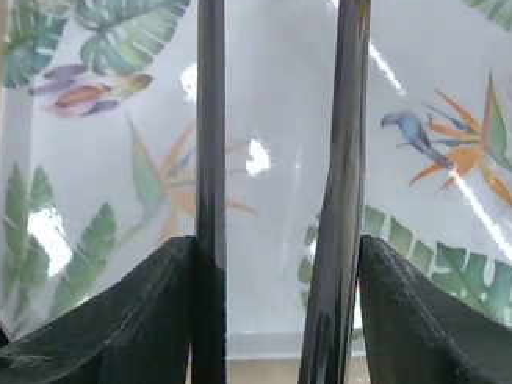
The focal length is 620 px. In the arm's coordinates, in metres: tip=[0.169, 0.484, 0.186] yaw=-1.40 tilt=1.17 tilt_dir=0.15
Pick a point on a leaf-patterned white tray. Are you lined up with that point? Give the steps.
Leaf-patterned white tray: pixel (484, 182)
Going straight down, the gripper lands at: (262, 307)
Error right in the image ≈ 0.116 m
Error up in the image ≈ 0.064 m
Image right, in the arm's axes = (cos(yaw), sin(yaw)) = (cos(-1.40), sin(-1.40)) = (0.170, -0.985)
Image up, in the arm's axes = (-sin(yaw), cos(yaw)) = (0.985, 0.170)
Move = error right × image right + error up × image up = 0.116 × (0.170, -0.985) + 0.064 × (0.985, 0.170) = (0.083, -0.103) m
New position = tip + move = (0.169, 0.484) + (0.083, -0.103) = (0.252, 0.381) m
Distance to move = √(0.083² + (-0.103)²) = 0.132 m
Lined up (within 0.02 m)? 0.132 ≥ 0.02, so no
